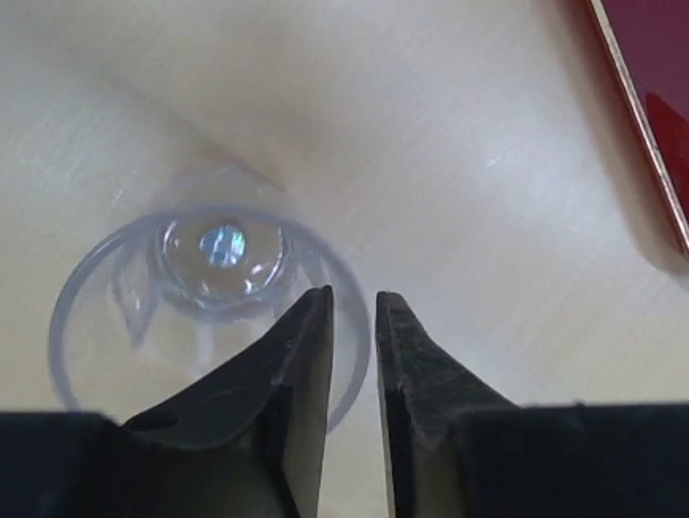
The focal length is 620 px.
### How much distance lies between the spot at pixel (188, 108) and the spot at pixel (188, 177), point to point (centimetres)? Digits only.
2.0

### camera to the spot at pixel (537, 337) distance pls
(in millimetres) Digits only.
219

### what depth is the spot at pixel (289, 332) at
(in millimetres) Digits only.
114

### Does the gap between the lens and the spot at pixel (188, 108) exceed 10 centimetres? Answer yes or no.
Yes.

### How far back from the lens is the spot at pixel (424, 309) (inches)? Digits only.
8.2

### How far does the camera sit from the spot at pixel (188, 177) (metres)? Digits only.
0.182

